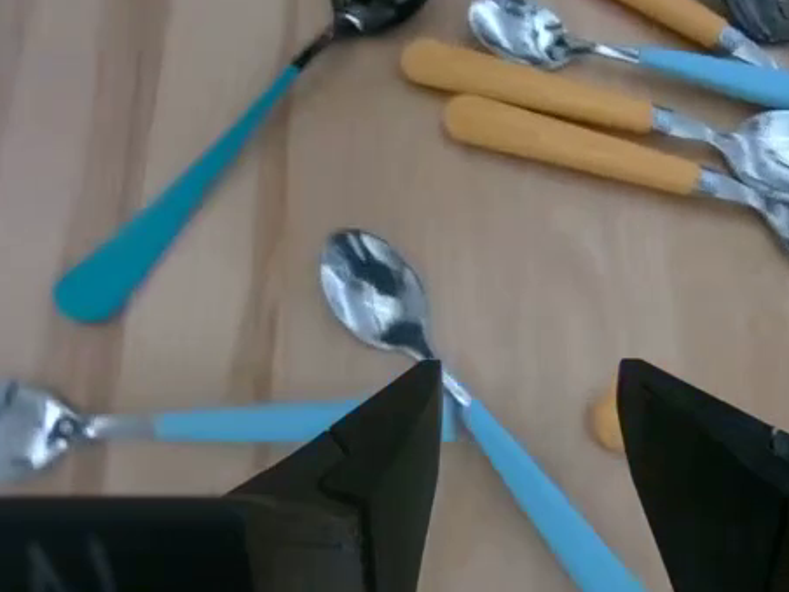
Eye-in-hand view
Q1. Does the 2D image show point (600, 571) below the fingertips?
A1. Yes

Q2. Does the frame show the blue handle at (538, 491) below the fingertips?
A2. Yes

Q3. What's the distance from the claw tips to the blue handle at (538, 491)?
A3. About 79 millimeters

